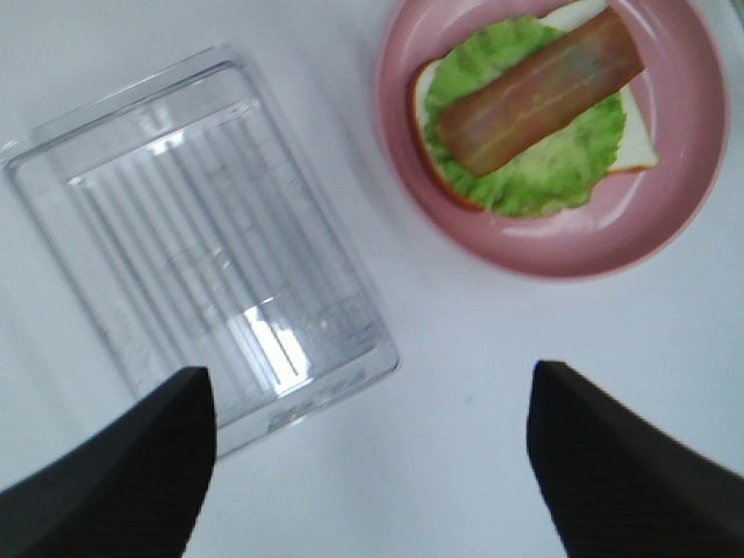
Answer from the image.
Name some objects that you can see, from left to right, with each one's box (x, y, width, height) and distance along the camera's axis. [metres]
clear plastic tray: [2, 49, 394, 406], 0.341 m
pink bowl: [378, 0, 351, 278], 0.352 m
white bread slice: [410, 0, 248, 184], 0.340 m
green lettuce leaf: [424, 15, 201, 202], 0.332 m
bacon strip: [436, 8, 208, 169], 0.323 m

